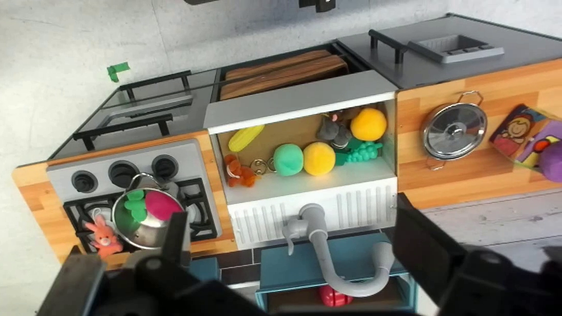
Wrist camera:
Input: If the image is cropped to the columns between its left edge and the steel lid's center, is the orange toy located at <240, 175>'s center inside the crop?
Output: yes
Input: Would it be wrong to say the steel lid is in the left half of the picture?
Output: yes
Input: Would a gripper starting at the right edge of the image have less or more risk of hitting the small steel pot located at <142, 233> than one at the left edge?
Output: less
